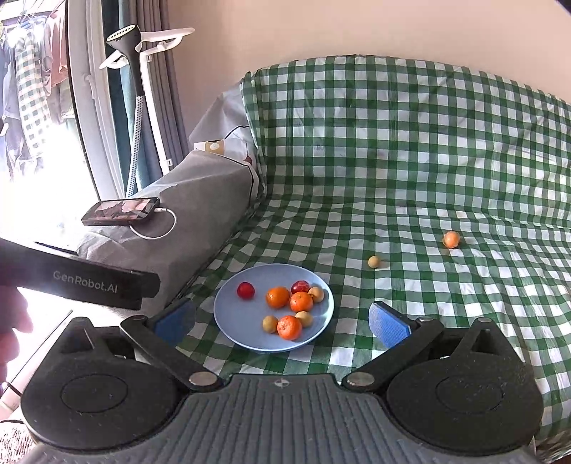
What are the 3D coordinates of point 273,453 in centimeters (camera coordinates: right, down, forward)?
(-0.2, 3.8, 3.6)

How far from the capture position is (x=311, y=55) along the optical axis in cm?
73.5

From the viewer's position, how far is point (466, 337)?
67 mm

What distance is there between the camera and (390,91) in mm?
592

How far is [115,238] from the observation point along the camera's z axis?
36.5 centimetres

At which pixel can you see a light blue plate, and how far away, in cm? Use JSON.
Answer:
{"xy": [246, 338], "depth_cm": 37.1}

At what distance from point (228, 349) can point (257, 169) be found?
488 mm

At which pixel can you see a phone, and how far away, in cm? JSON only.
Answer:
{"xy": [121, 211], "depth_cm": 40.6}

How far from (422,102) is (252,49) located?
2.013 feet

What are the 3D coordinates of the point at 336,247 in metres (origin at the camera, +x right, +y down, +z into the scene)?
(0.114, 0.019, 0.563)

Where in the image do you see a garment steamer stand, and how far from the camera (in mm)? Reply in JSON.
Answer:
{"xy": [137, 89], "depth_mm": 654}

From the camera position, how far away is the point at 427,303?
40.7 cm

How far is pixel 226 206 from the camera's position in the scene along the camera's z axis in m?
0.58

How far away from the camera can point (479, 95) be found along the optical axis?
505 mm

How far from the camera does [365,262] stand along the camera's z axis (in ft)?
1.70

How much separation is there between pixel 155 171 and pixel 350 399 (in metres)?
1.07

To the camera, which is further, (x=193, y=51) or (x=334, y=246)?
(x=193, y=51)

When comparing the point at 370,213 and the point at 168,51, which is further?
the point at 168,51

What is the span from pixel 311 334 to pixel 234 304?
0.14 m

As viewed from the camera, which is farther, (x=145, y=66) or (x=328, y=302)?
(x=145, y=66)
